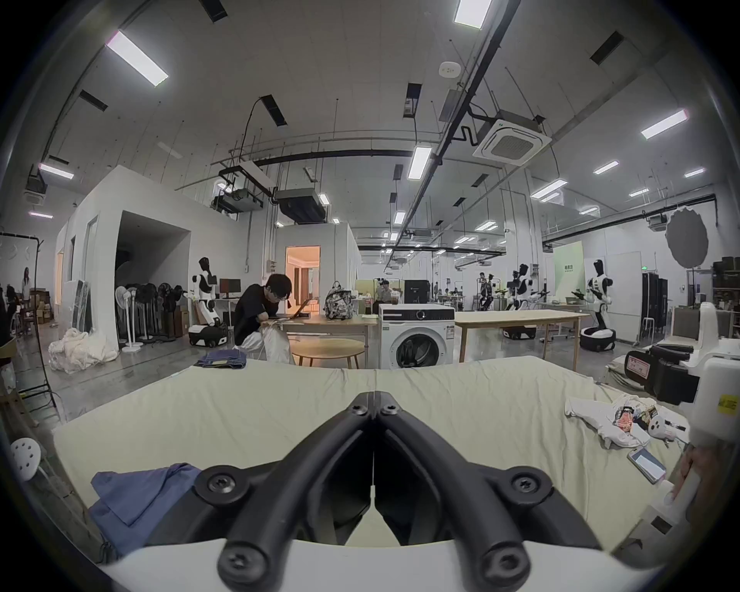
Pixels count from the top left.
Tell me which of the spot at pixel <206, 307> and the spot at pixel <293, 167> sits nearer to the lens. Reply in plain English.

I'd say the spot at pixel <206, 307>.

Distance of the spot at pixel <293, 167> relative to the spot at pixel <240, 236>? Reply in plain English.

approx 2.93 m

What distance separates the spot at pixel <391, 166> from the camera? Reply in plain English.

That's 6.62 m.

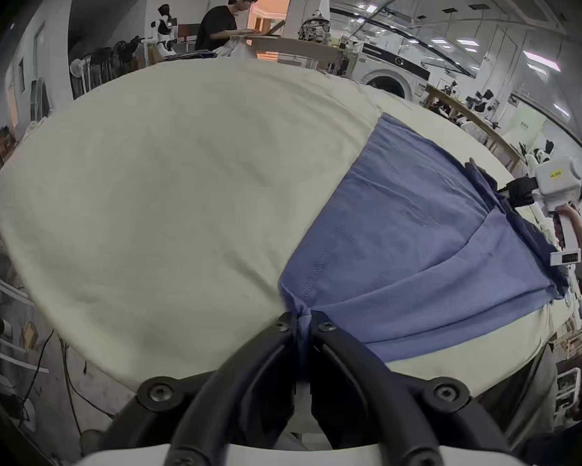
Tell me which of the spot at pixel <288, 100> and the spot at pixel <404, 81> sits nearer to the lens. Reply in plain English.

I'd say the spot at pixel <288, 100>.

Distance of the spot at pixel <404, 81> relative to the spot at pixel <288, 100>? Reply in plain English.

approx 1.47 m

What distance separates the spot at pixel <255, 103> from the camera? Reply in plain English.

That's 0.26 m.

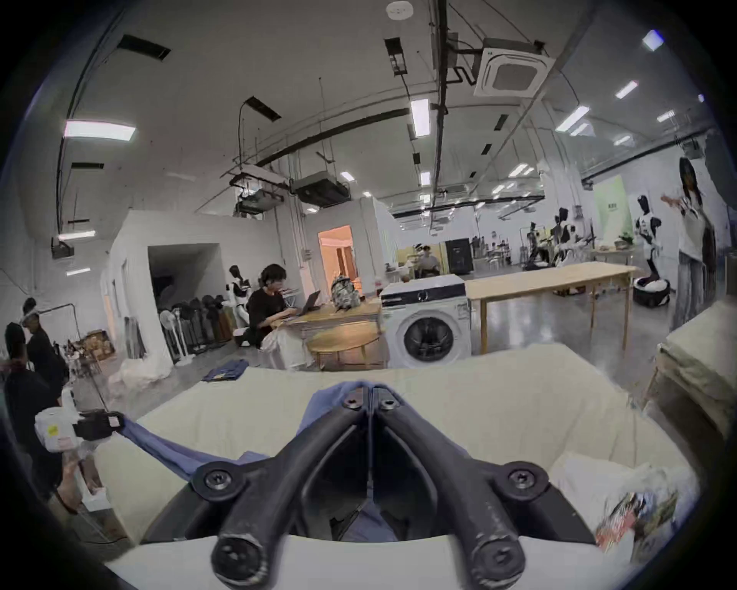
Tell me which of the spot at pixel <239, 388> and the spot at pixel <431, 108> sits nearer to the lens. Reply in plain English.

I'd say the spot at pixel <239, 388>.

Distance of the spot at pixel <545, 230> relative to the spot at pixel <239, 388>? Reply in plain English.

approx 7.23 m

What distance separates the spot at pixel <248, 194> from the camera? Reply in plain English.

That's 4.97 m.

